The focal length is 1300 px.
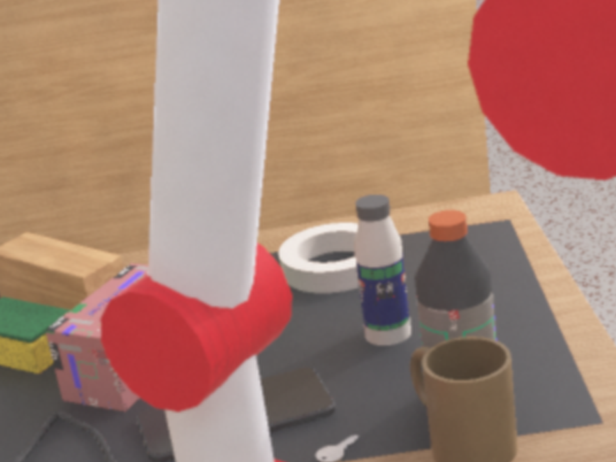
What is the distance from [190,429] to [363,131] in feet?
2.649

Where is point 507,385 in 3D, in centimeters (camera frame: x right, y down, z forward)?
(14.9, 11.5, 96.4)

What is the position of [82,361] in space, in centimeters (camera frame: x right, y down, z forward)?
(-19.4, 11.3, 113.3)

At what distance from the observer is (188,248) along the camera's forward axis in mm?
806

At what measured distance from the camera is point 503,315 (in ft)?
3.932

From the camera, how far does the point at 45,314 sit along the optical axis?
4.072 ft

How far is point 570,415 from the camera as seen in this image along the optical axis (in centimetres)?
103.7

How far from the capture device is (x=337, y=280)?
1281mm

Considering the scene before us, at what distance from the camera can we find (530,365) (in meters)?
1.114

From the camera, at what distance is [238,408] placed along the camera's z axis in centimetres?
87.3

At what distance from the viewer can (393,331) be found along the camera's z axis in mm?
1173

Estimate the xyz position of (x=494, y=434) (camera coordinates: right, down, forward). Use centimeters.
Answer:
(14.0, 15.3, 97.0)

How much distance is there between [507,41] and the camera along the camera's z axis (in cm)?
48.5

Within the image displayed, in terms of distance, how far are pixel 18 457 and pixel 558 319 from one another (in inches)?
19.18
